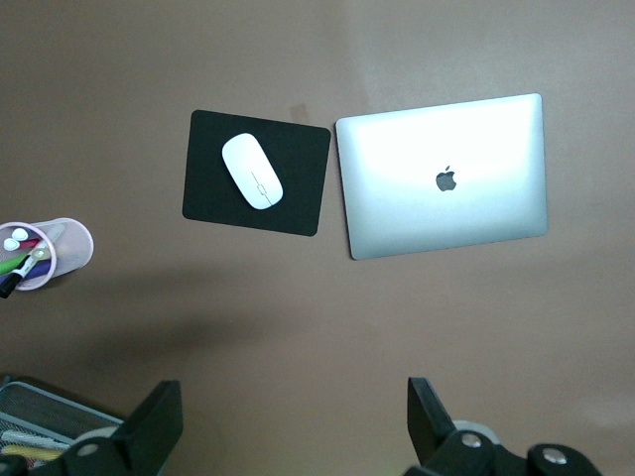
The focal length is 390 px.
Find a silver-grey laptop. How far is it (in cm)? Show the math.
Pixel: (438, 178)
Edges: (344, 189), (543, 164)
Size in pixels = sqrt((543 - 344)^2 + (189 - 164)^2) = 201 px
Real size: about 30.1 cm
Distance from the camera = focal length * real size / size in pixels = 390 * 30.1 / 201 = 58.4 cm
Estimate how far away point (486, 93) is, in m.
0.559
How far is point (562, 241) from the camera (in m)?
0.593
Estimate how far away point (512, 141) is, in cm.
56.5
